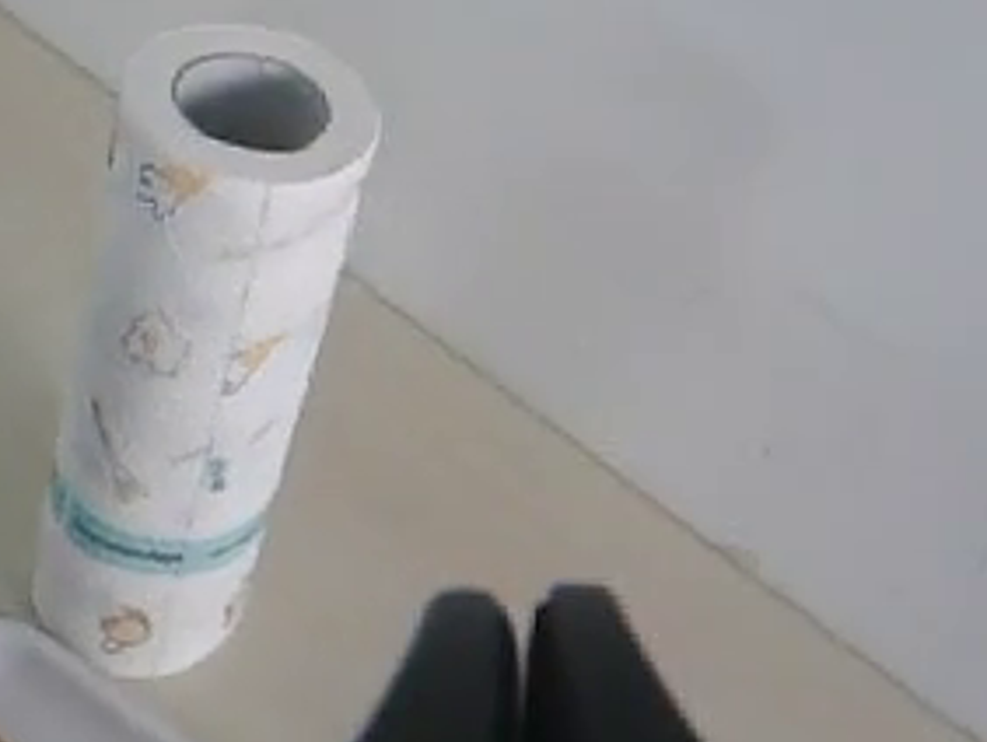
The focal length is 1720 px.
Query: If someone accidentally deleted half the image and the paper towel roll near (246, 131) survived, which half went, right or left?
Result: right
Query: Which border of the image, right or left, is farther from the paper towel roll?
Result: right
